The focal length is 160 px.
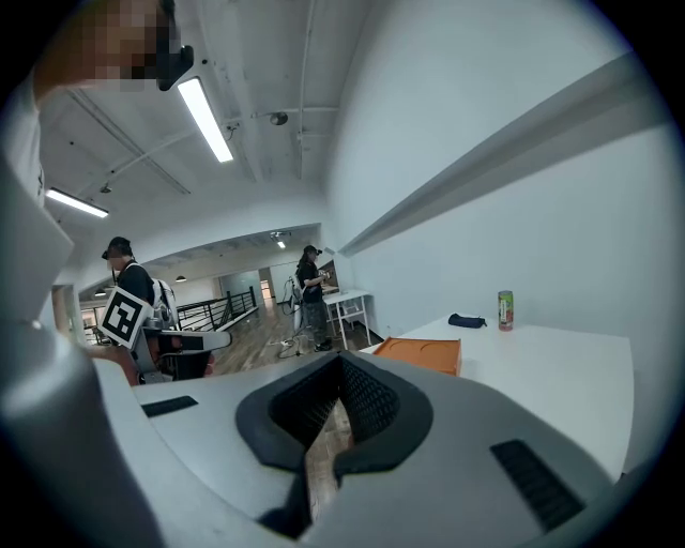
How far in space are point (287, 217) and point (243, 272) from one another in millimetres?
2376

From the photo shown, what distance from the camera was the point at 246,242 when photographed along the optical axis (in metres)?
4.176

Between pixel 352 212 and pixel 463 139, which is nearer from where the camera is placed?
pixel 463 139

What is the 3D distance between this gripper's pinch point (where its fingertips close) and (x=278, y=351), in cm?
284.1

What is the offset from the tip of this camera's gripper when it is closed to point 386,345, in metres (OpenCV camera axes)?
(0.162, 0.201, 0.409)

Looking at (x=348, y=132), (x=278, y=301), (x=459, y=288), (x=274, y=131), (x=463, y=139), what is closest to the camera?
(x=463, y=139)

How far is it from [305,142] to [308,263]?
73.51 inches

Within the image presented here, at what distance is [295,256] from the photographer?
4.447 meters

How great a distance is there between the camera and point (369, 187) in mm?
1366

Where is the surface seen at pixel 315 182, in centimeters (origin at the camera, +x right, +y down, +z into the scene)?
(-55.1, -183.8, 308.0)

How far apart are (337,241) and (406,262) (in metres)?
1.669

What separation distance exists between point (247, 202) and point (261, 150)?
101.6 centimetres

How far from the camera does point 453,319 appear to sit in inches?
25.37

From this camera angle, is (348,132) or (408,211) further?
(348,132)

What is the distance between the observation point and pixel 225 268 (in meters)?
3.994

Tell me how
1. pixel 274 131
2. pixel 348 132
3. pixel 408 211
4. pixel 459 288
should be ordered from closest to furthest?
pixel 459 288
pixel 408 211
pixel 348 132
pixel 274 131

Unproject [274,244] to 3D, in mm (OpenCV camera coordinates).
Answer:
(-1904, -753, 4348)

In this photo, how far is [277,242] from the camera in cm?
420.4

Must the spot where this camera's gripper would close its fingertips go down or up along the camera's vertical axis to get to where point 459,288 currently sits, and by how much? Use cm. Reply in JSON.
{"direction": "down", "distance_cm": 5.3}

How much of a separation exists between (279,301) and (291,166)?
3.271 metres

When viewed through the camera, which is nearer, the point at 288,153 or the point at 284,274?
the point at 288,153

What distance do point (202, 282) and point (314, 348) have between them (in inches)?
160.08

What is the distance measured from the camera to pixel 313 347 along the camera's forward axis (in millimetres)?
2416

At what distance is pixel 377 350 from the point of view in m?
0.480

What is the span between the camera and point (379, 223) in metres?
1.500

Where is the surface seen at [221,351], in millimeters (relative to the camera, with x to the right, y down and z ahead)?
(-2359, 1575, 2533)

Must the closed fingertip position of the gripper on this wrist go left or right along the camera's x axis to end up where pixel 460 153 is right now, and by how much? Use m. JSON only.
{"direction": "right", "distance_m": 0.519}
